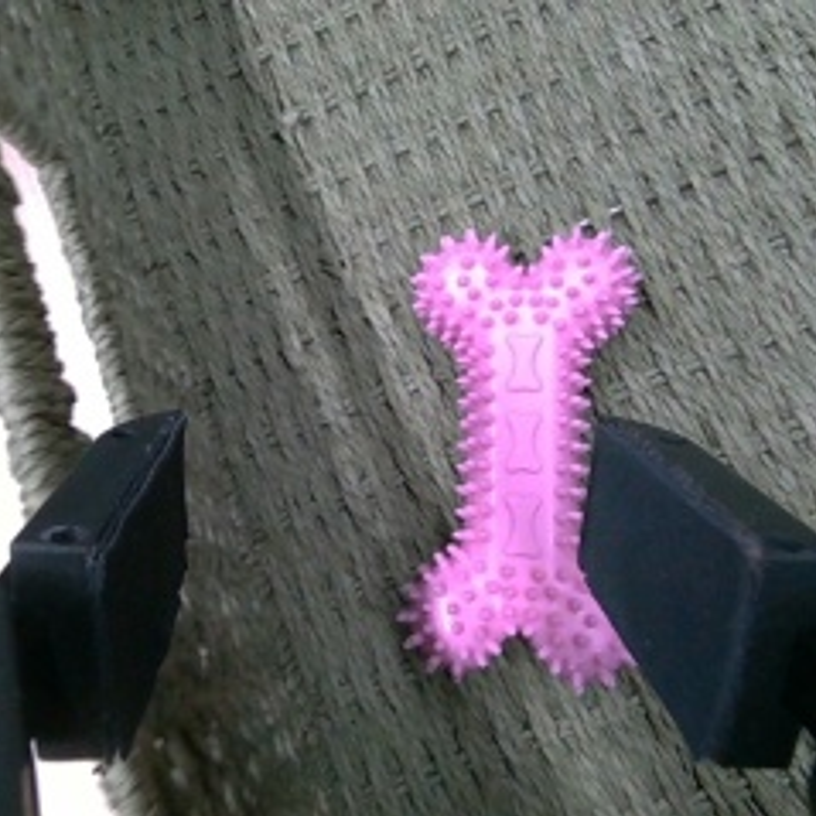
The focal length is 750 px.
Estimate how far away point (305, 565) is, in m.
0.22
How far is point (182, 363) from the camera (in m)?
0.22
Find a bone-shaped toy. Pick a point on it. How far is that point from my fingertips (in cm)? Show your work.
Where the fingertips would meet: pixel (371, 452), depth ≈ 11.2 cm
Bone-shaped toy: pixel (524, 319), depth ≈ 18.9 cm
Ahead = object depth - fingertip depth = 18.9 - 11.2 = 7.7 cm
Right of the fingertips ≈ 4.5 cm
Down from the fingertips ≈ -2.9 cm
Total distance = √(ahead² + right² + down²) = √(7.7² + 4.5² + (-2.9)²) = 9.4 cm
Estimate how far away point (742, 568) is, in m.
0.07
